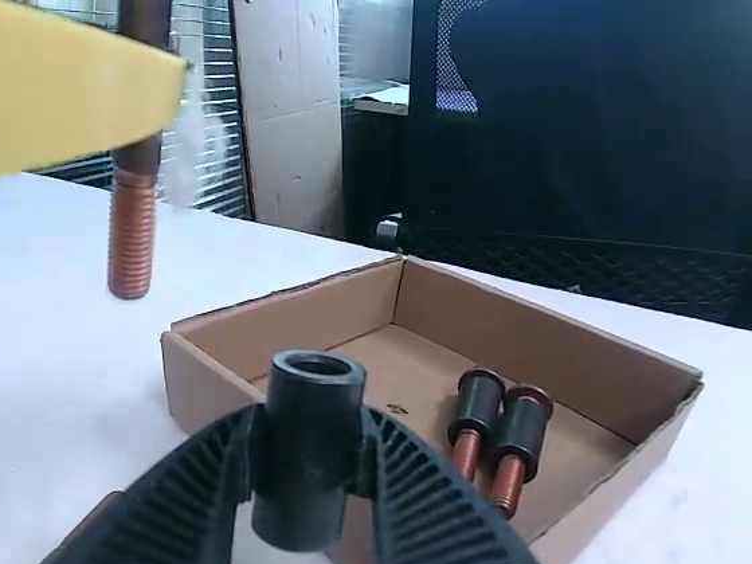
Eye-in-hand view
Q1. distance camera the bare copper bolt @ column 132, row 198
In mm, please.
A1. 123 mm

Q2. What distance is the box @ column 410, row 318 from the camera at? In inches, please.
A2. 12.7 in

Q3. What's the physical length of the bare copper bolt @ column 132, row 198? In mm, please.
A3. 27 mm

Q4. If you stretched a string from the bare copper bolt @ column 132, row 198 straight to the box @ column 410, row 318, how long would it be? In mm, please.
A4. 216 mm

